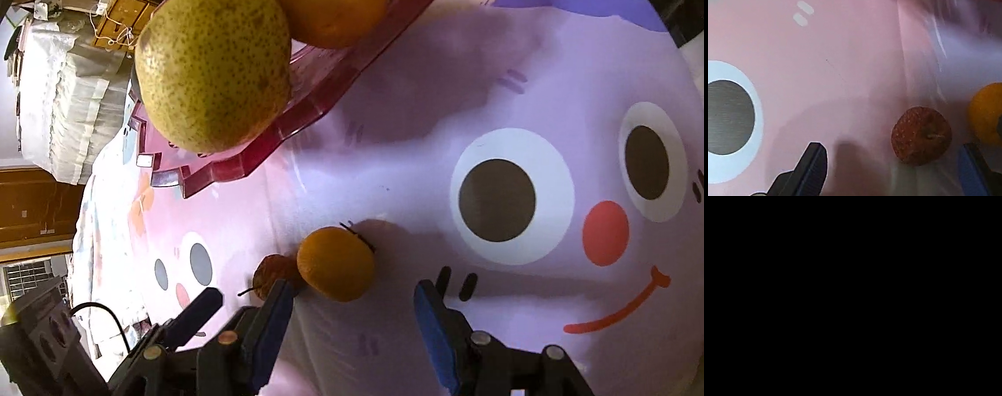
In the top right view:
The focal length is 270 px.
how far away is the lychee @ (920, 136) from the counter @ (804, 29)
=> 9.1 centimetres.
Determine the physical width of the lychee @ (920, 136).
=> 3.3 centimetres.
